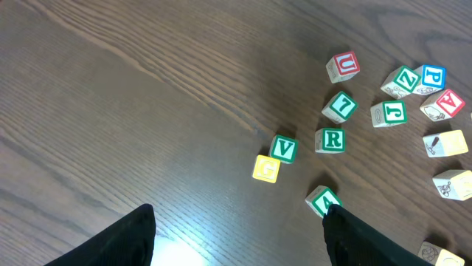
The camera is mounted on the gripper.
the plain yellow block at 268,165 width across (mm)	31
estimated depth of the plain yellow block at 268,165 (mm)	305
